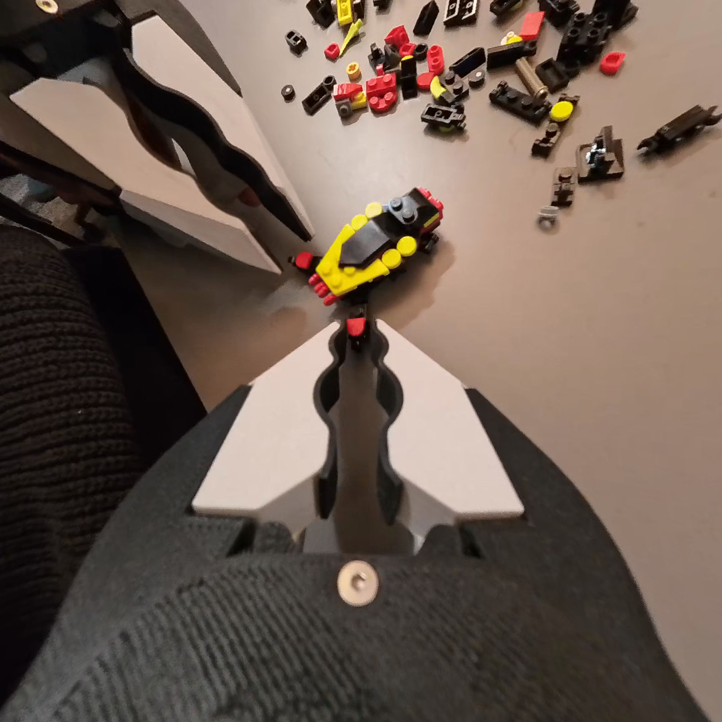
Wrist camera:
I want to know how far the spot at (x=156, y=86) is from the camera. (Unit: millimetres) 128 millimetres
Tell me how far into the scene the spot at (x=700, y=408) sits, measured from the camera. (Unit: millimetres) 117 millimetres
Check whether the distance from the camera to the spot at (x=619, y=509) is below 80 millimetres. no
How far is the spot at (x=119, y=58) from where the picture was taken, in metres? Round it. 0.13 metres
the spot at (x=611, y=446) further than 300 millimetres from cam no
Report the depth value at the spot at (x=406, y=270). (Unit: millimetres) 156 millimetres
